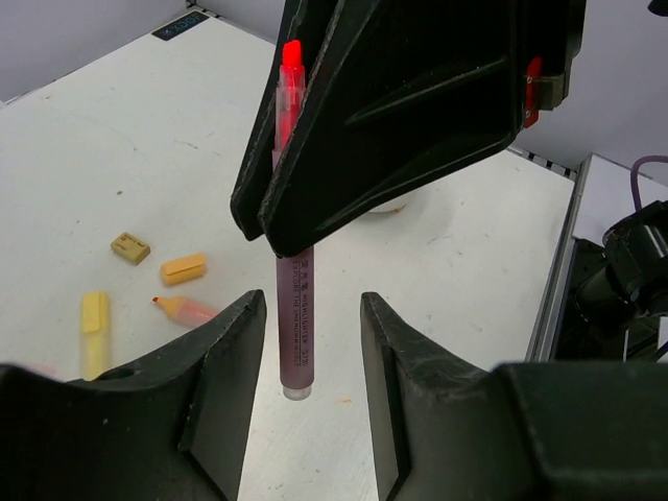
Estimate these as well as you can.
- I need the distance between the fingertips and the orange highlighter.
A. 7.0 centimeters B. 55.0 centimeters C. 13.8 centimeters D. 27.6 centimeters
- D
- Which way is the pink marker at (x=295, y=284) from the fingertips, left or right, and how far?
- 0.3 centimeters to the left.
